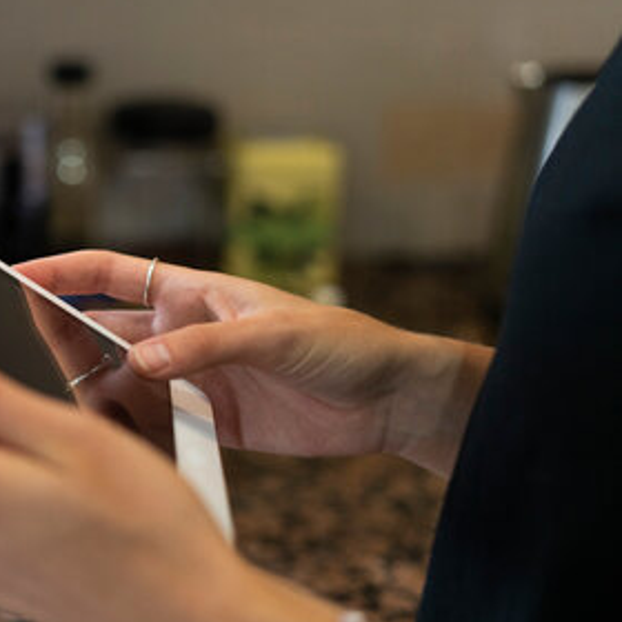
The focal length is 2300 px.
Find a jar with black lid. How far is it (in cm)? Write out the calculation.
Pixel: (163, 183)
Edges: (163, 98), (163, 258)
Size in the image = 258 − 98 = 160 px
True size ≈ 10.4 cm
Depth = focal length × true size ÷ size in the image = 2300 × 10.4 ÷ 160 = 149.5 cm
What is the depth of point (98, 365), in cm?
78.4
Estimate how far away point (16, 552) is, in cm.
65.6
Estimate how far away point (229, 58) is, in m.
1.473
